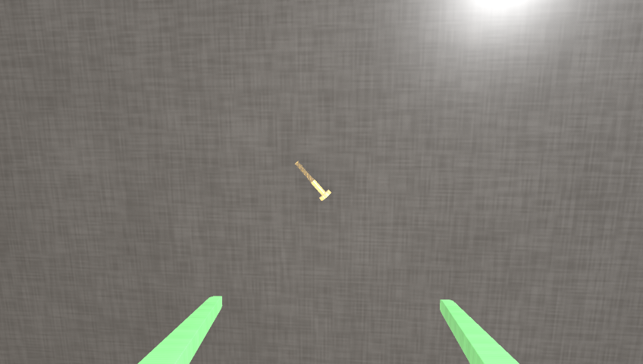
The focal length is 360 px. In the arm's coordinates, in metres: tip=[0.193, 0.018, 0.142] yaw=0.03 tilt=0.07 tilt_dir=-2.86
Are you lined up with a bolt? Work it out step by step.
Bolt: pixel (314, 183)
Spot straight below the gripper: (341, 218)
Offset right in the image ≈ -0.015 m
Offset up in the image ≈ 0.021 m
Image right, in the arm's axes = (cos(yaw), sin(yaw)) = (cos(0.03), sin(0.03)) = (1.000, 0.030)
Image up, in the arm's axes = (-sin(yaw), cos(yaw)) = (-0.030, 1.000)
Move = offset right · image right + offset up · image up = -0.015 · (1.000, 0.030) + 0.021 · (-0.030, 1.000) = (-0.016, 0.021) m
New position = tip + move = (0.193, 0.018) + (-0.016, 0.021) = (0.177, 0.039) m
Distance to move = √((-0.016)² + 0.021²) = 0.026 m
Lined up (within 0.02 m)? 0.026 ≥ 0.02, so no
